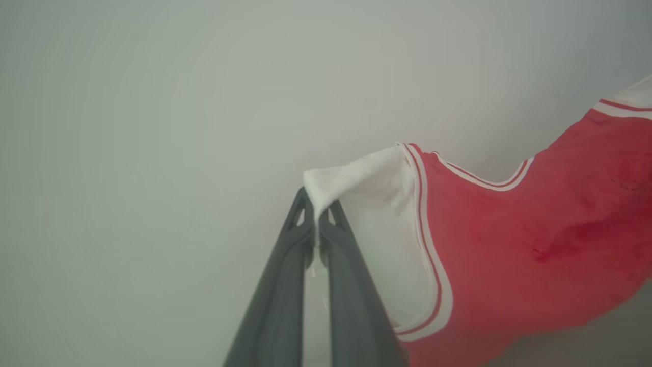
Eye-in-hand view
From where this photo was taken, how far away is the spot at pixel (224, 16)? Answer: 24.4cm
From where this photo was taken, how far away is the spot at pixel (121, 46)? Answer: 22.9cm
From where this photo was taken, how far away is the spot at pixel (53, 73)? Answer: 22.0cm
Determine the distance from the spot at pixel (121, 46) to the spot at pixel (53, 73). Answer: 6.8cm
